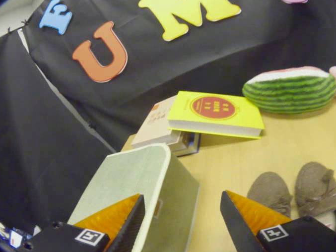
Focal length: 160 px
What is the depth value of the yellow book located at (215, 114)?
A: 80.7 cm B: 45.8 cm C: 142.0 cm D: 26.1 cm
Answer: B
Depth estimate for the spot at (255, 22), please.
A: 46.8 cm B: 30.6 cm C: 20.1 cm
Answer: A
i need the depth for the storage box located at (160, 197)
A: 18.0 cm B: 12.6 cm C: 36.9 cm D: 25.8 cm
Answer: D
